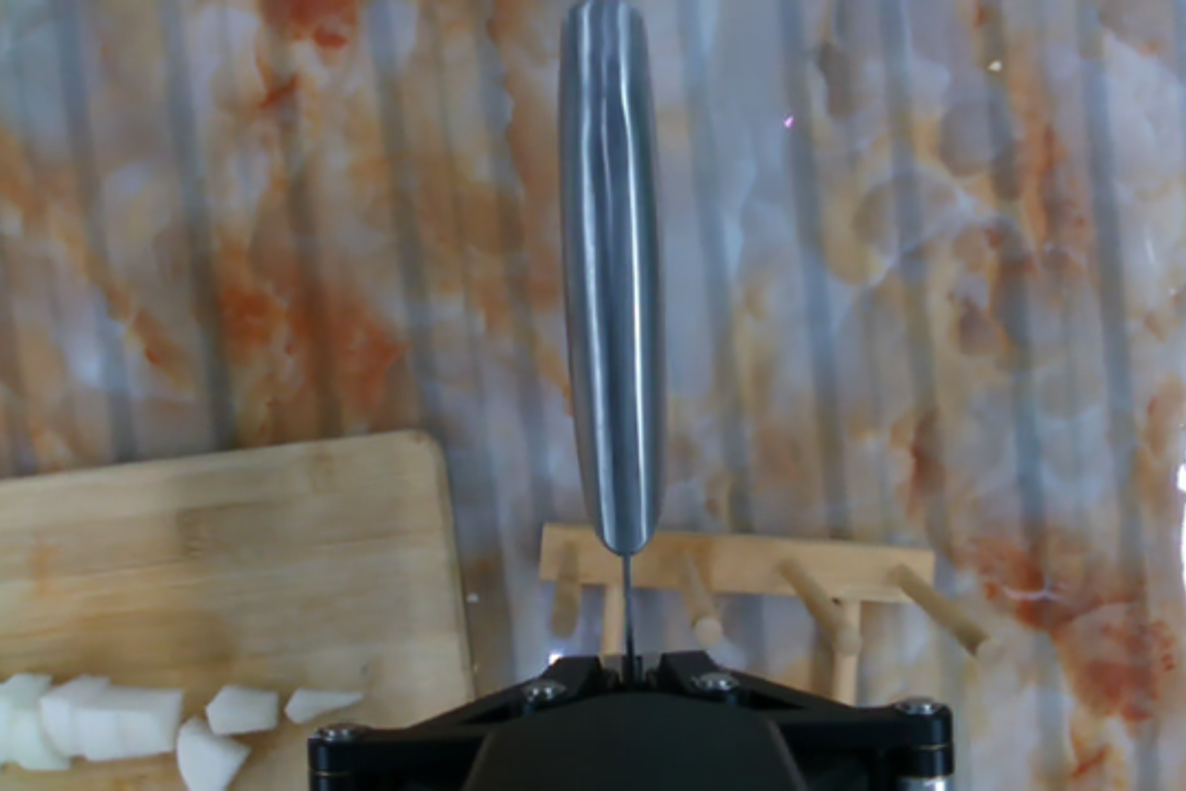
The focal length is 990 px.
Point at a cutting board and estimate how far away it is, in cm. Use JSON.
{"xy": [251, 567], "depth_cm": 38.5}
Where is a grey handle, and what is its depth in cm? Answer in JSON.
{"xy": [609, 264], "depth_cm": 16.4}
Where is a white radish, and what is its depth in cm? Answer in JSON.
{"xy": [242, 712], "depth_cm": 37.5}
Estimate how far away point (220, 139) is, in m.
0.390
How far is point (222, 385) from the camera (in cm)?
39.7
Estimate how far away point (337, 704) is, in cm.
38.5
